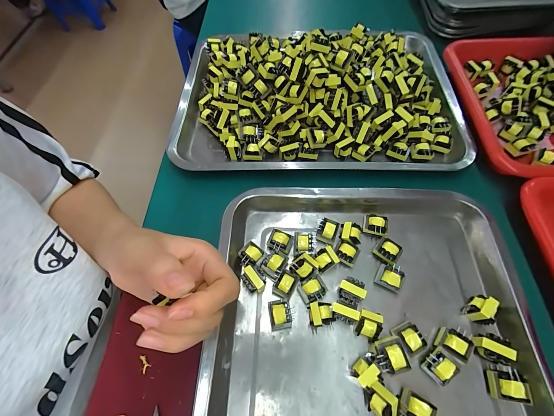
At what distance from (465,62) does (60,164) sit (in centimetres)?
57.1

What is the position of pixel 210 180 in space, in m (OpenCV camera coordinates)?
(-0.082, -0.034, 0.315)

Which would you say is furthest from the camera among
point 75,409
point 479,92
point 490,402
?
point 479,92

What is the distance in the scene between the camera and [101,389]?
220 mm

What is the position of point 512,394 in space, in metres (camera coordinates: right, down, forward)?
(0.184, 0.145, 0.199)

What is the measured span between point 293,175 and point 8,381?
293 millimetres

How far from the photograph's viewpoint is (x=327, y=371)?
227 mm

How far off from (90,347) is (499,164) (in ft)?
1.587

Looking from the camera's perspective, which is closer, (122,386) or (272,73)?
(122,386)

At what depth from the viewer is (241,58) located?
359 mm

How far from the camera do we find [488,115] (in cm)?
33.8

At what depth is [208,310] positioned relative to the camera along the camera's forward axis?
6.41 inches

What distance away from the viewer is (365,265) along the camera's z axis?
27.1 centimetres

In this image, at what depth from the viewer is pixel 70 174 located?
0.303m

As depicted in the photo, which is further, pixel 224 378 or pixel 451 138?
pixel 451 138

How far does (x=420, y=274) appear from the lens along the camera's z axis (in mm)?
263

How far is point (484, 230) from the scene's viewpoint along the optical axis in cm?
25.7

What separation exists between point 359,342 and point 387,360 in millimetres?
44

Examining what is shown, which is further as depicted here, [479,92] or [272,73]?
[479,92]

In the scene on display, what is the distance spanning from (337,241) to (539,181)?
0.227 m

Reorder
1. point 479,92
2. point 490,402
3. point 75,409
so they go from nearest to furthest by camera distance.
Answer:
point 490,402 < point 75,409 < point 479,92

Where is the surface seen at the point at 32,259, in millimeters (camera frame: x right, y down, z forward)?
(-198, 42, 206)

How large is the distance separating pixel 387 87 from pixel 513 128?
0.560 ft
